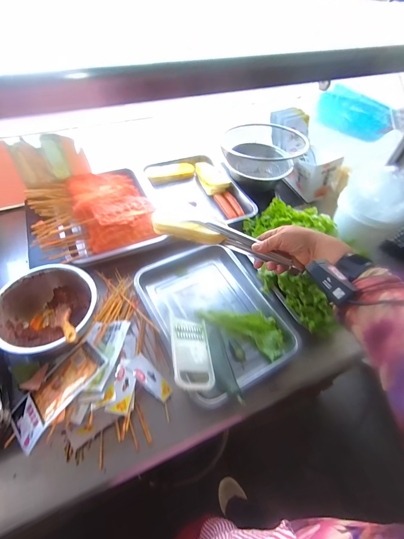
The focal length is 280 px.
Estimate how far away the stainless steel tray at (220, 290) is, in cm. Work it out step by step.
Endpoints: (160, 260), (247, 389)
Real size ≈ 35.9 cm
Size in pixels = √((247 - 160)² + (389 - 260)²) = 156 px
Distance = focal length × real size / size in pixels = 280 × 35.9 / 156 = 64.4 cm
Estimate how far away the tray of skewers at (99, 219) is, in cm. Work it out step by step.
Endpoints: (27, 233), (152, 208)
Real size ≈ 34.1 cm
Size in pixels = √((152 - 27)² + (233 - 208)²) = 127 px
Distance = focal length × real size / size in pixels = 280 × 34.1 / 127 = 75.2 cm
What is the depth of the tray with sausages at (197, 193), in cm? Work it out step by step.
Endpoints: (143, 174), (258, 208)
Real size ≈ 37.1 cm
Size in pixels = √((258 - 143)² + (208 - 174)²) = 120 px
Distance = focal length × real size / size in pixels = 280 × 37.1 / 120 = 86.6 cm
